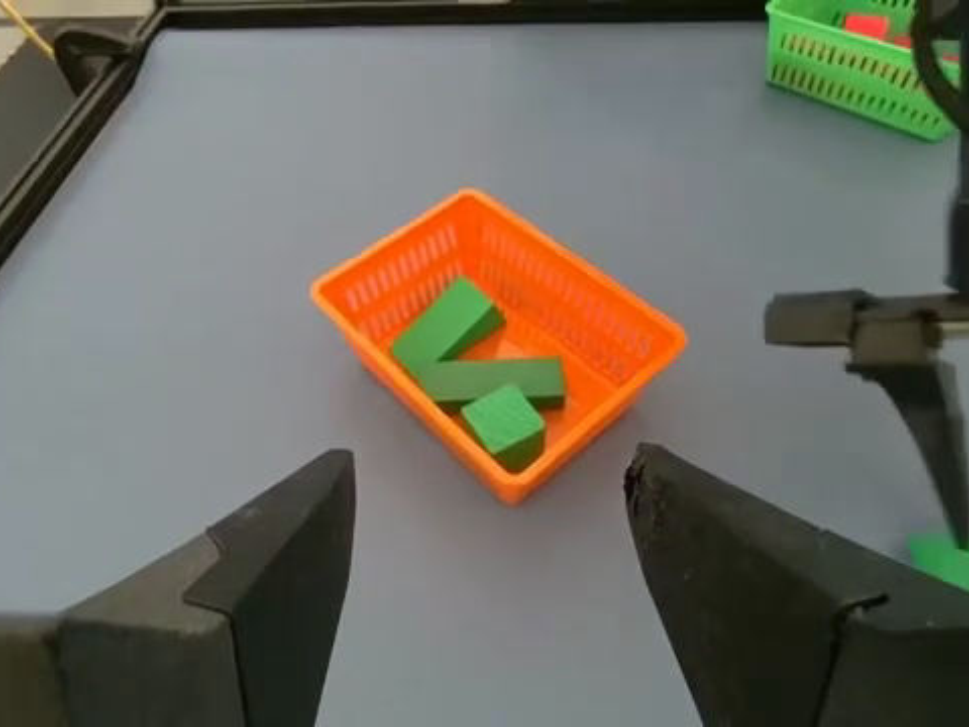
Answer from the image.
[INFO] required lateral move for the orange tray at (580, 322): right
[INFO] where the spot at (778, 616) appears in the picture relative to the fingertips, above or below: below
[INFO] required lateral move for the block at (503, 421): right
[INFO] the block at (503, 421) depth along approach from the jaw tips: 183 mm
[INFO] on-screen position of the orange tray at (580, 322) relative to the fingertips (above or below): above
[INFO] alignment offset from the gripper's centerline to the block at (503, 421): 23 mm right; 72 mm down
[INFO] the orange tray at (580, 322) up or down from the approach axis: down
